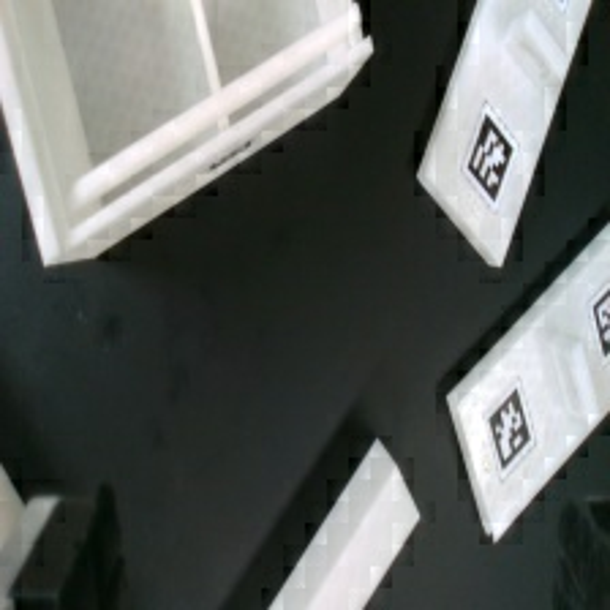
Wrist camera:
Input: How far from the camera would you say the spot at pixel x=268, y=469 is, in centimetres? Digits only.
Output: 23.5
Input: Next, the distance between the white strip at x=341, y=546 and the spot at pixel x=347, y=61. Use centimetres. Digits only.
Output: 13.1
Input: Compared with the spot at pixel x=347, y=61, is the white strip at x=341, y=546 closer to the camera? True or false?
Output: False
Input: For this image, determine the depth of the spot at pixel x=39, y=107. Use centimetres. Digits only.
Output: 16.1
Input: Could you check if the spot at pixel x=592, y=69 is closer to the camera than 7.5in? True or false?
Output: False
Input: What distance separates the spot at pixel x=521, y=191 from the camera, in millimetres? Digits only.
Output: 242
